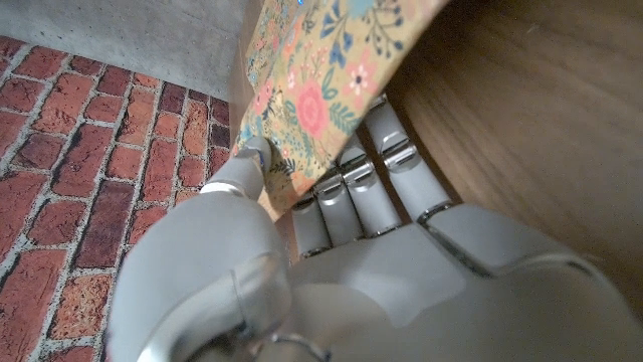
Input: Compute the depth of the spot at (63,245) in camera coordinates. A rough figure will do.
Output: 39 cm or so.
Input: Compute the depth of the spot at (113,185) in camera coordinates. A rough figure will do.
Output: 48 cm or so.
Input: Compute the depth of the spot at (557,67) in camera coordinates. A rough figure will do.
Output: 9 cm or so.
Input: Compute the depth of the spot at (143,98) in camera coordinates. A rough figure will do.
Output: 63 cm or so.
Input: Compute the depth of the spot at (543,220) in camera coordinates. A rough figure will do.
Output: 9 cm or so.
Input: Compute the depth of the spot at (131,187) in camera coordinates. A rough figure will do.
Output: 50 cm or so.
